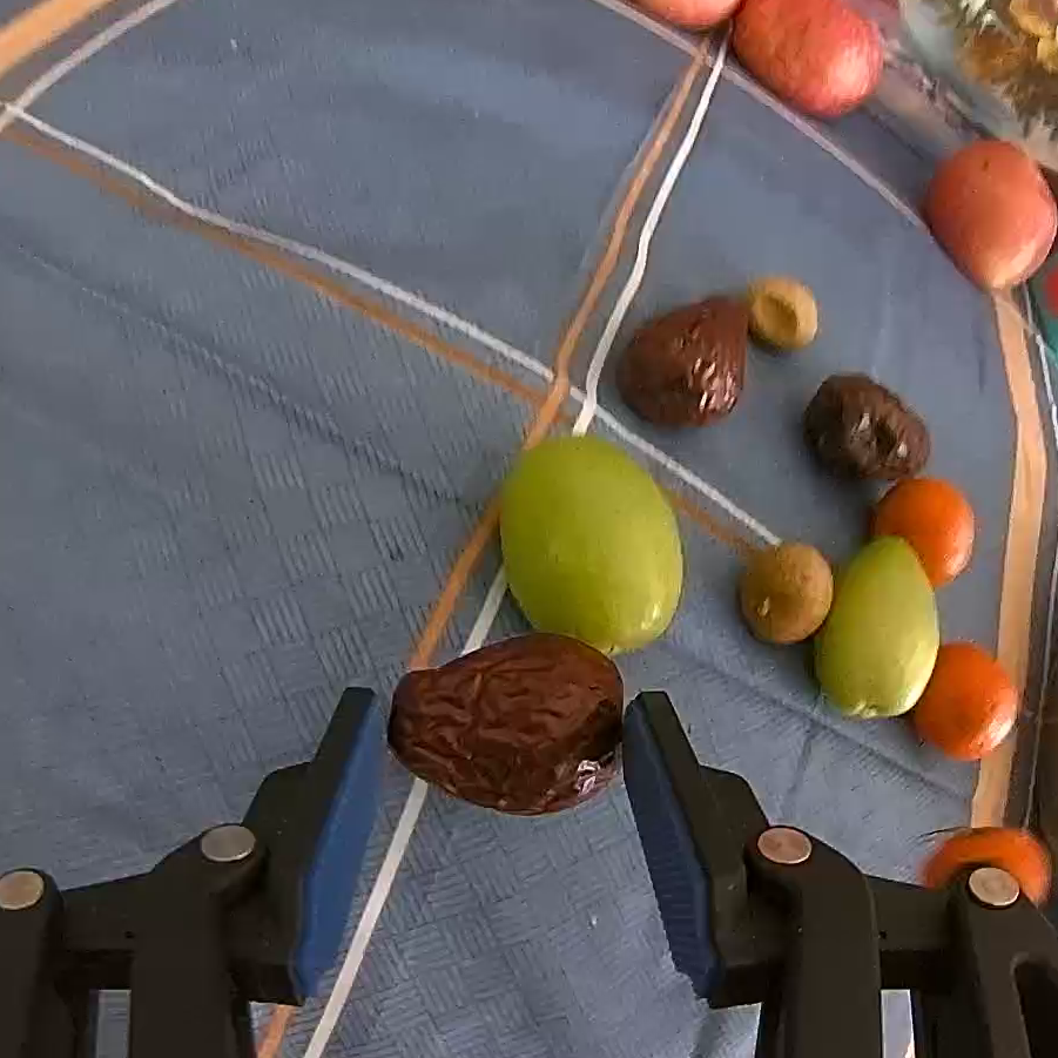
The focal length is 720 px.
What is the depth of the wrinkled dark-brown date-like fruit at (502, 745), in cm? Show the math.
Physical size ≈ 3.1 cm
Opposite edges: (494, 810), (517, 635)
Size in pixels = √((517 − 494)² + (810 − 635)²) = 177 px
Distance = focal length × physical size / size in pixels = 720 × 3.1 / 177 = 12.6 cm
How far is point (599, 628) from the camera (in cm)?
14.2
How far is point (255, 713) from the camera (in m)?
0.14
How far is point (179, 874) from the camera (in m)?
0.07
